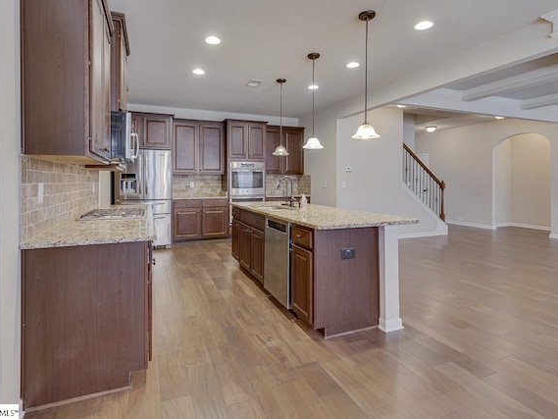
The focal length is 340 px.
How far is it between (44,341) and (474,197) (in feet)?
30.9

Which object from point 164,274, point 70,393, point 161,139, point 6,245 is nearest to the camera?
point 6,245

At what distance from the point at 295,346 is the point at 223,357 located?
1.68 feet

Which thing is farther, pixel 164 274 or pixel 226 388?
pixel 164 274

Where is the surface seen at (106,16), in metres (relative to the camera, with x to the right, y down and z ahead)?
(-1.17, -1.31, 2.33)

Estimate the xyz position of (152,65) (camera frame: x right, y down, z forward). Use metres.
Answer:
(-1.63, -1.86, 4.40)

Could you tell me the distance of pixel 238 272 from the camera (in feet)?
14.5

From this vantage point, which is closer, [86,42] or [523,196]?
[86,42]

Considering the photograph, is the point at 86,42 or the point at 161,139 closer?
the point at 86,42

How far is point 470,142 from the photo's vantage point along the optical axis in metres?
8.72

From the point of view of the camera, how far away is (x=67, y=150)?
1.77 meters

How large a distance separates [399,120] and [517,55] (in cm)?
347

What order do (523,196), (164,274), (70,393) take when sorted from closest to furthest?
(70,393), (164,274), (523,196)

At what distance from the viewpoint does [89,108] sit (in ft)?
5.98

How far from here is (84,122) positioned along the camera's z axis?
178 centimetres

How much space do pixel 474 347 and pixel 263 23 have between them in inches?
128

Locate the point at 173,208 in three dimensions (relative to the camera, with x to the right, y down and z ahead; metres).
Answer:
(-1.98, -0.02, 6.39)

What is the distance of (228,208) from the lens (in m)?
6.86

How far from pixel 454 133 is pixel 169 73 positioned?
7766 mm

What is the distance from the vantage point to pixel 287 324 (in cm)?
280

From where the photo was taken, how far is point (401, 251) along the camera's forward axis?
5652 mm

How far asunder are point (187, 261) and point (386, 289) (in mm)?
3276

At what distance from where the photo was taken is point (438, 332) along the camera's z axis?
2.60m
